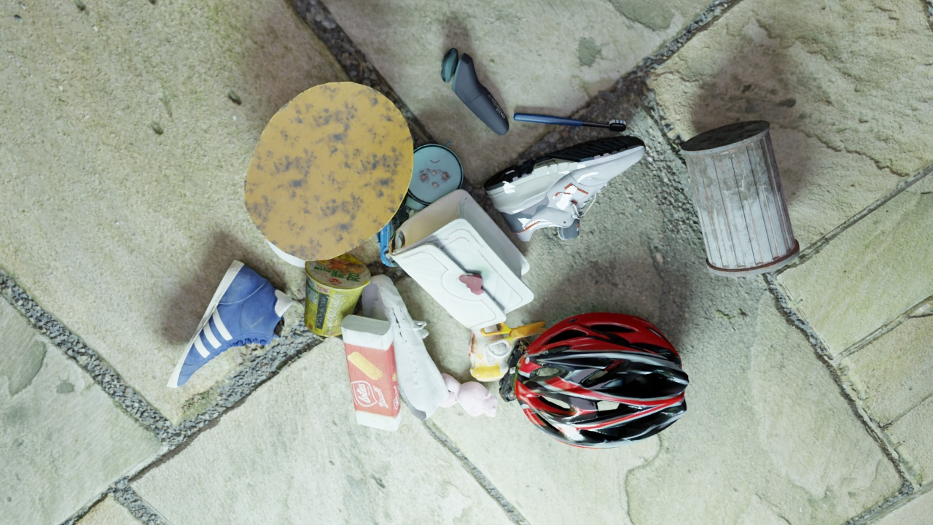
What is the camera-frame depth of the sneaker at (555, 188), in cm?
100.0
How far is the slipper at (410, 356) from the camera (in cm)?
107.4
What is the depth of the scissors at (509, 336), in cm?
107.4
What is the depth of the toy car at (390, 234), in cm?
102.4
